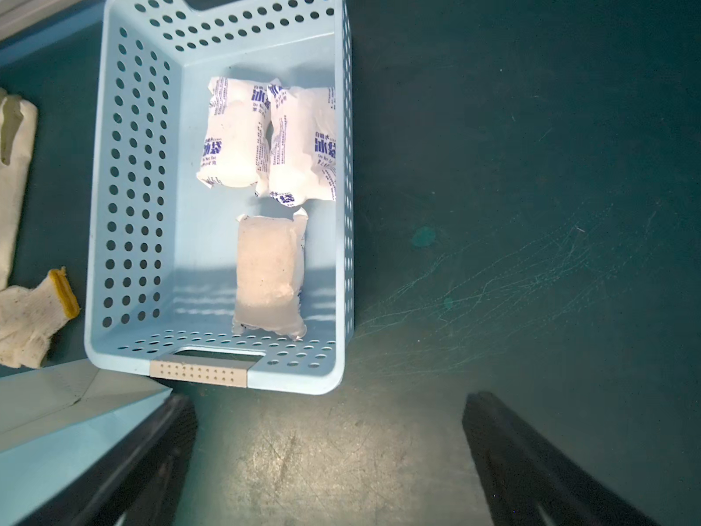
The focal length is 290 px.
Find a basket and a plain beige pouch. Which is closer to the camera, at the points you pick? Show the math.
Basket: at (161, 275), depth ≈ 30.0 cm
Plain beige pouch: at (269, 253), depth ≈ 24.4 cm
Compare the depths: 24.4 < 30.0
Answer: plain beige pouch
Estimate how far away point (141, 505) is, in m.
0.076
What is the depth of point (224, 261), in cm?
29.9
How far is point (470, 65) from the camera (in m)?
0.249
